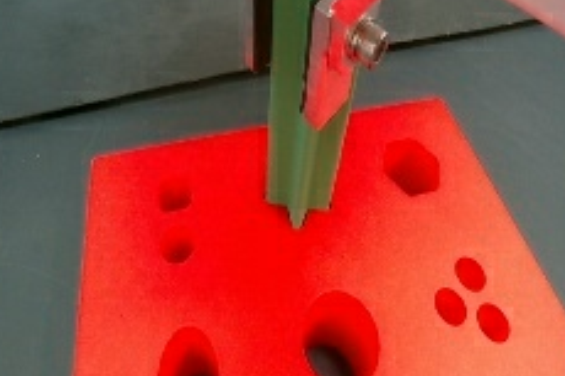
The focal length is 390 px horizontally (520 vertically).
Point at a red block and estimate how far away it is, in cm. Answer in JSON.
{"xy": [460, 350], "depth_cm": 17.5}
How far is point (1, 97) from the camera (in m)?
0.291
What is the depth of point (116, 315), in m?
0.176
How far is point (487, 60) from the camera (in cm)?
37.0
